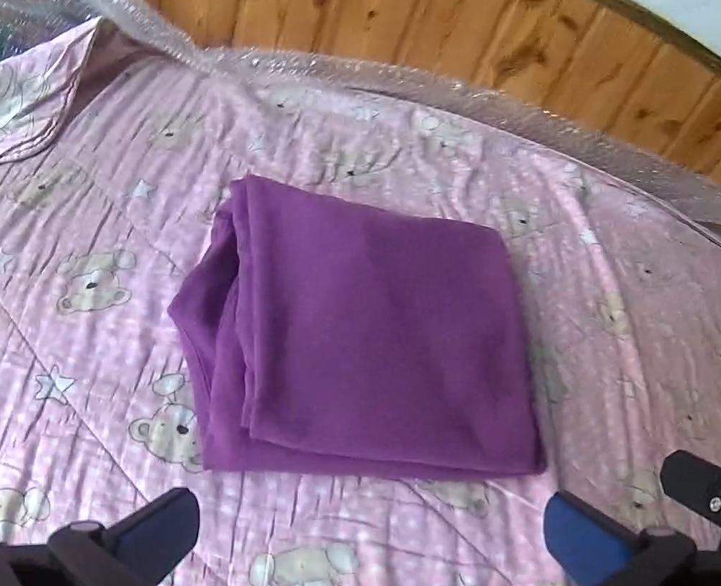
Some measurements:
closer to camera (point (493,363) vs point (237,531)): Point (237,531)
sensor-to-point (631,202) distance: 587 millimeters
lens-to-point (12,64) distance: 400 millimeters
range to point (517,243): 478 millimeters
